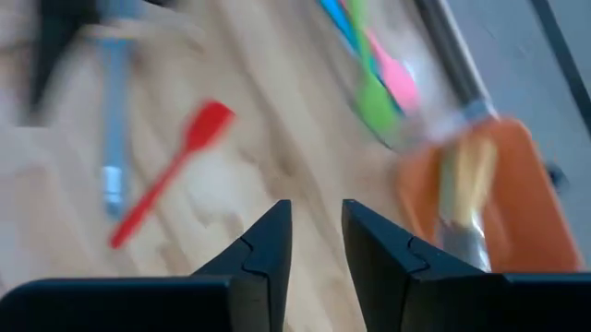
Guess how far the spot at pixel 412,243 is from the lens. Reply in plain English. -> The estimated depth of the spot at pixel 412,243 from the camera is 7.2 centimetres.
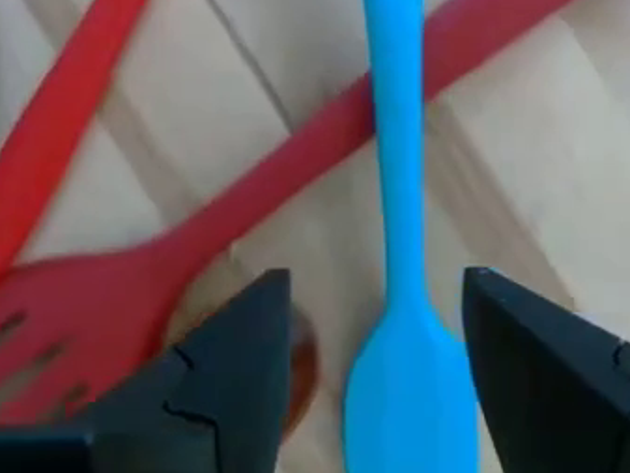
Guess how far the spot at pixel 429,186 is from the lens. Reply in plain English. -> The estimated depth of the spot at pixel 429,186 from the camera is 17.8 centimetres.
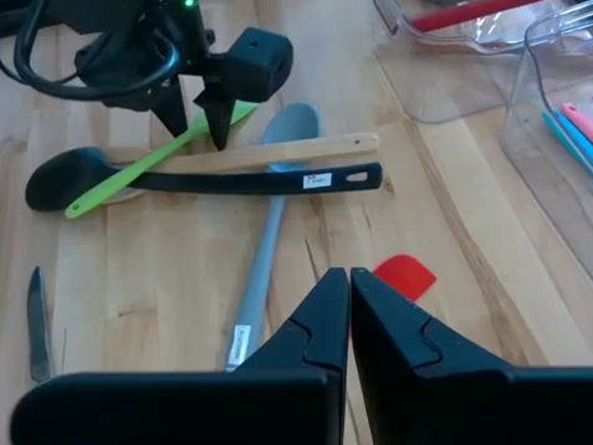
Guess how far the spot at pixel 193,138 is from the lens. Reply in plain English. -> The estimated depth of the spot at pixel 193,138 from the camera is 40.6 centimetres.
